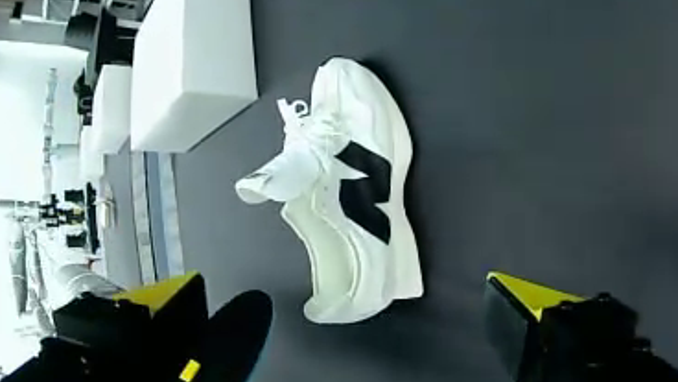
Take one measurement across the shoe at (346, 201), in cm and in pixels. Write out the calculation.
Actual span ≈ 23.4 cm
Edge pixels: (293, 104), (400, 298)
Span in pixels = √((400 − 293)² + (298 − 104)²) = 222 px
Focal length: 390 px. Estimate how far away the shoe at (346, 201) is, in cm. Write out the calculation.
Distance from the camera = focal length × actual span ÷ span in pixels = 390 × 23.4 ÷ 222 = 41.1 cm
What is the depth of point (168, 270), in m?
1.054
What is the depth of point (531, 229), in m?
0.310
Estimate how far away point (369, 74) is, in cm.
42.8
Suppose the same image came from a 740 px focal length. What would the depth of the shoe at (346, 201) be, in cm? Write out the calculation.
Distance from the camera = focal length × actual span ÷ span in pixels = 740 × 23.4 ÷ 222 = 78.0 cm
